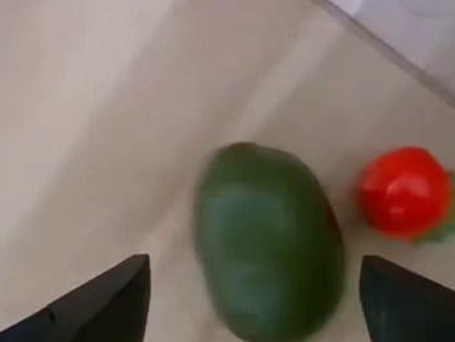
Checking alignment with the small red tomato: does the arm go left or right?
right
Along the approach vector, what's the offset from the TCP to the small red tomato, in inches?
1.7 inches
